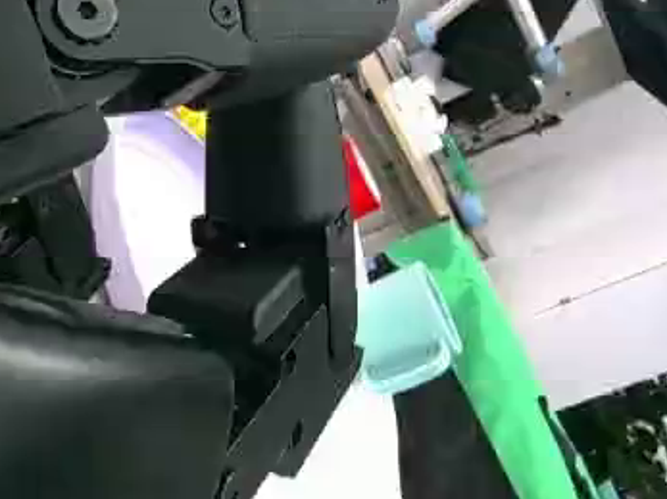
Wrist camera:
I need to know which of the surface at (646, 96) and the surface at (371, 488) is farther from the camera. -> The surface at (646, 96).
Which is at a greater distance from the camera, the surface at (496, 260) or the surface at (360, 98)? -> The surface at (496, 260).
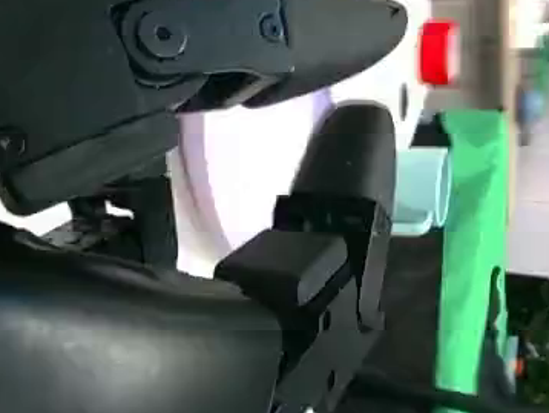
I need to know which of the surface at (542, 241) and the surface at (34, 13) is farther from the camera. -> The surface at (542, 241).
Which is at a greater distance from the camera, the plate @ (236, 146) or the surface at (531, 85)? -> The surface at (531, 85).
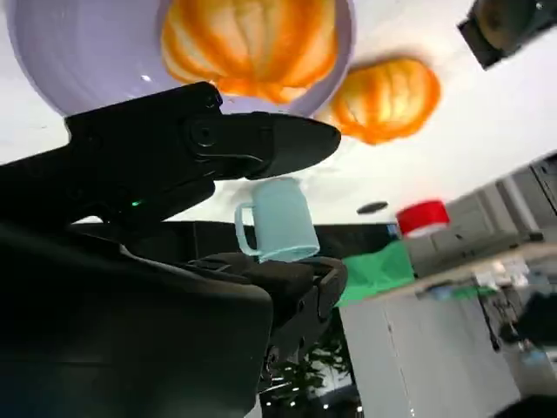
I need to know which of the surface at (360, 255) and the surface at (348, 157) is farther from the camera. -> The surface at (360, 255).
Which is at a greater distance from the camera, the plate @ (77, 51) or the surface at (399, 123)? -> The surface at (399, 123).
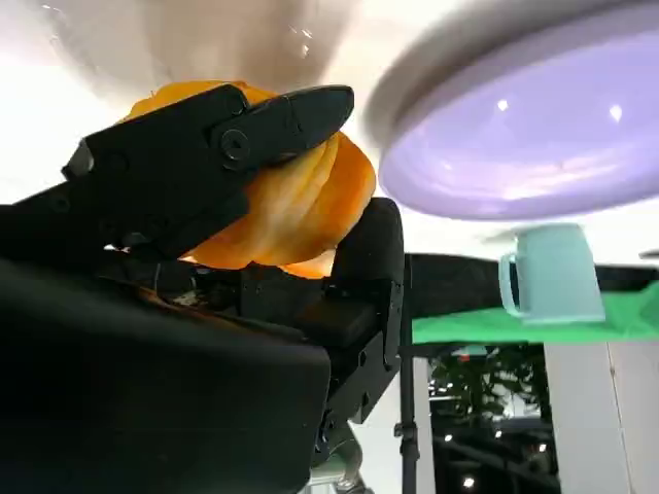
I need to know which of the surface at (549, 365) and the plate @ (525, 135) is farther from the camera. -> The surface at (549, 365).
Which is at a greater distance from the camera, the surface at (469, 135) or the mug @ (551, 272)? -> The mug @ (551, 272).
